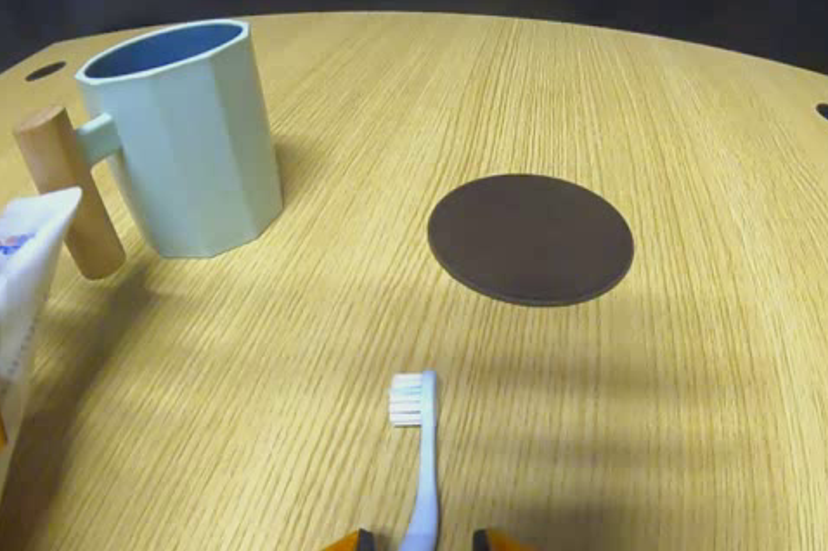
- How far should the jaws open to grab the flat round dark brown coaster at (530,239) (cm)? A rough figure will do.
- 9 cm
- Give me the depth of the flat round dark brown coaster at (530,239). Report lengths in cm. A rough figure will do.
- 22 cm
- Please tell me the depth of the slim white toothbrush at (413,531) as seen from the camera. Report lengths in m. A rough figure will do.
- 0.14 m
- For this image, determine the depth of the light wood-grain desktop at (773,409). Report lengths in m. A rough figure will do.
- 0.16 m
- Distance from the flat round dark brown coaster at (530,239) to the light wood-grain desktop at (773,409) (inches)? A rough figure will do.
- 5 in
